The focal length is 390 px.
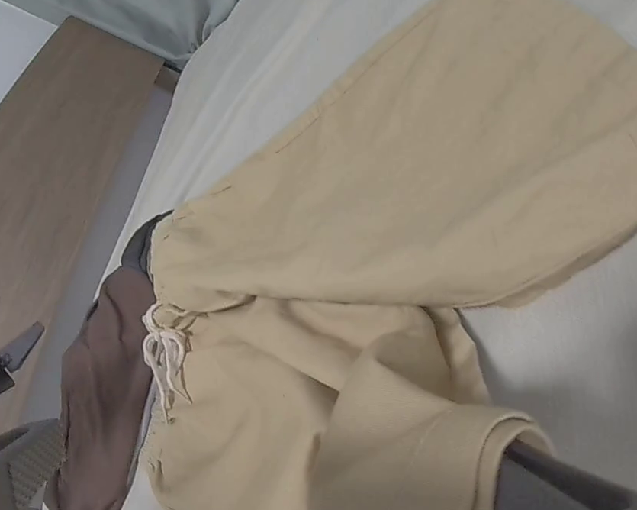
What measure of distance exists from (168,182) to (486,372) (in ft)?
2.351

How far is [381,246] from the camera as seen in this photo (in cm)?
20.0

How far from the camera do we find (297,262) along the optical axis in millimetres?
227

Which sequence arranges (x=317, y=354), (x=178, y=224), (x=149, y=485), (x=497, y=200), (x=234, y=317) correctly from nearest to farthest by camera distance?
(x=497, y=200) → (x=317, y=354) → (x=234, y=317) → (x=149, y=485) → (x=178, y=224)

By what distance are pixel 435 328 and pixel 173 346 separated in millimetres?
284

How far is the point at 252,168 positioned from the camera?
0.446 m

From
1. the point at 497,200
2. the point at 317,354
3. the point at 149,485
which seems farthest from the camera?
the point at 149,485

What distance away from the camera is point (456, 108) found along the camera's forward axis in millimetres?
239

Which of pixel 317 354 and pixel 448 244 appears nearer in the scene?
pixel 448 244

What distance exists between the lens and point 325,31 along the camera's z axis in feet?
1.453

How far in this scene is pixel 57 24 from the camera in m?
1.078

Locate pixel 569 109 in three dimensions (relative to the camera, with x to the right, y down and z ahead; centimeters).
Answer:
(12.8, -6.9, 17.7)

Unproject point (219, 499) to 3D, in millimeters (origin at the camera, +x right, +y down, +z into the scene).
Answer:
(-68, 185, 266)

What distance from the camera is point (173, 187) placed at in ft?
2.306

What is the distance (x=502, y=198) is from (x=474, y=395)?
0.275 feet

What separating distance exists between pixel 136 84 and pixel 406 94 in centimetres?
118.4

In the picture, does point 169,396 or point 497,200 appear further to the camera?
point 169,396

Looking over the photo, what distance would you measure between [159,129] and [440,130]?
1.192m

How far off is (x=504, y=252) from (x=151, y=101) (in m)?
1.355

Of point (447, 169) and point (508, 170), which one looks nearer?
point (508, 170)

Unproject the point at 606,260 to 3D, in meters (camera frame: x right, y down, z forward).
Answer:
(0.119, 0.004, 0.147)

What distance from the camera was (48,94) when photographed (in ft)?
3.101

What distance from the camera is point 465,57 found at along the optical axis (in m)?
0.244
